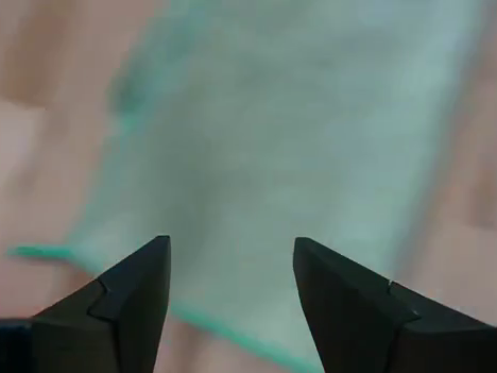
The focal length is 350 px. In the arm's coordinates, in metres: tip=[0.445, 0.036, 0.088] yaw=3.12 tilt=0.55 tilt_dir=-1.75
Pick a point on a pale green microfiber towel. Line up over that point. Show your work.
Pale green microfiber towel: pixel (286, 95)
Where the gripper would land: (208, 258)
Error right in the image ≈ 0.053 m
Error up in the image ≈ 0.108 m
Image right, in the arm's axes = (cos(yaw), sin(yaw)) = (cos(3.12), sin(3.12)) = (-1.000, 0.022)
Image up, in the arm's axes = (-sin(yaw), cos(yaw)) = (-0.022, -1.000)
Move = error right × image right + error up × image up = 0.053 × (-1.000, 0.022) + 0.108 × (-0.022, -1.000) = (-0.055, -0.107) m
Target = tip + move = (0.445, 0.036) + (-0.055, -0.107) = (0.390, -0.071) m
Distance to move = √((-0.055)² + (-0.107)²) = 0.120 m
Lined up already (within 0.02 m)? 0.120 ≥ 0.02, so no
